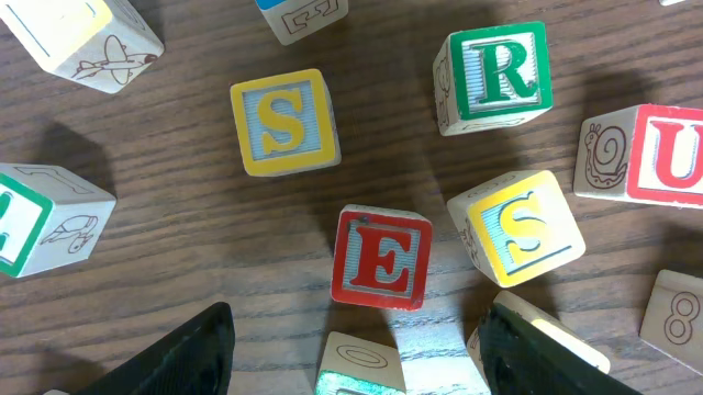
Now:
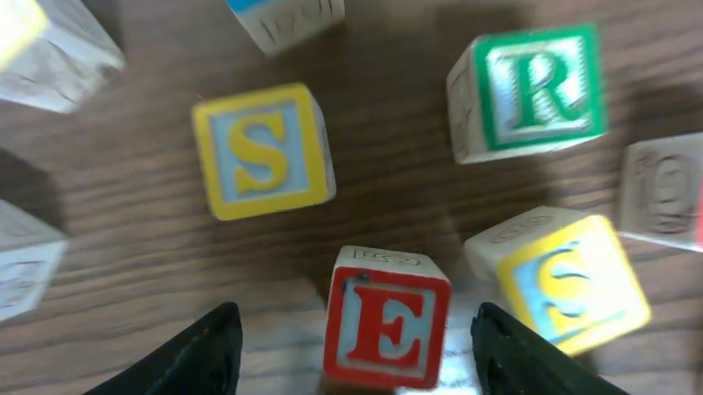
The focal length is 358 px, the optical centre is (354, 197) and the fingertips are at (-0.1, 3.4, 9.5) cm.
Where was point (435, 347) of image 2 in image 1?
[420, 274]
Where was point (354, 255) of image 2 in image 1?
[356, 207]
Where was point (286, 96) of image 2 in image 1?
[303, 76]
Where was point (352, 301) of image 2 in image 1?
[354, 239]
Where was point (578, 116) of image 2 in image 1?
[532, 93]
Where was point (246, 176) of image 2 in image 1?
[271, 139]
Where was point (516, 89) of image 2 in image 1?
[483, 72]
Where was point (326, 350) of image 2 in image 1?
[334, 278]
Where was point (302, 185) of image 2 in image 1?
[316, 147]
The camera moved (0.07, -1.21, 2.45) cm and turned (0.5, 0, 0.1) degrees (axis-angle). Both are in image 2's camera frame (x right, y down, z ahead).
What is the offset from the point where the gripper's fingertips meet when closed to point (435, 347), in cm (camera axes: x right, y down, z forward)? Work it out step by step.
Same point in image 1: (420, 274)
Lens distortion: small
Without the rotation = (420, 274) rotated by (-0.5, 0, -0.1) degrees = (420, 277)
Disparity in y = 277 − 347 = -70 px
Pixels from centre = 277 − 197 = 80 px
Depth = (focal length × move down − pixels from centre × move ahead) / disparity = (358 × (-1.21) − 80 × 2.45) / (-70) = (-433.18 − 196) / (-70) = -629.18 / (-70) = 9.0 cm
Right of the camera = (x − centre x) × depth / focal length = (435 − 354) × 9.0 / 358 = 2.0 cm
Down from the camera = (y − centre y) × depth / focal length = (347 − 197) × 9.0 / 358 = 3.8 cm
Offset = (right, down, depth) − fingertips = (2.0, 3.8, 9.0) − (-0.1, 3.4, 9.5) = (2.1, 0.4, -0.5) cm
Between the fingers? maybe
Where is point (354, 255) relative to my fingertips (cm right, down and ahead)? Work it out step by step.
Same point in image 1: (356, 207)
Lens distortion: small
Without the rotation = (356, 207) rotated by (-0.5, 0, -0.1) degrees = (356, 210)
Disparity in y = 210 − 255 = -45 px
Pixels from centre = 210 − 197 = 13 px
Depth = (focal length × move down − pixels from centre × move ahead) / disparity = (358 × (-1.21) − 13 × 2.45) / (-45) = (-433.18 − 31.85) / (-45) = -465.03 / (-45) = 10.3 cm
Right of the camera = (x − centre x) × depth / focal length = (354 − 354) × 10.3 / 358 = 0.0 cm
Down from the camera = (y − centre y) × depth / focal length = (255 − 197) × 10.3 / 358 = 1.7 cm
Offset = (right, down, depth) − fingertips = (0.0, 1.7, 10.3) − (-0.1, 3.4, 9.5) = (0.1, -1.7, 0.8) cm
Between the fingers? maybe
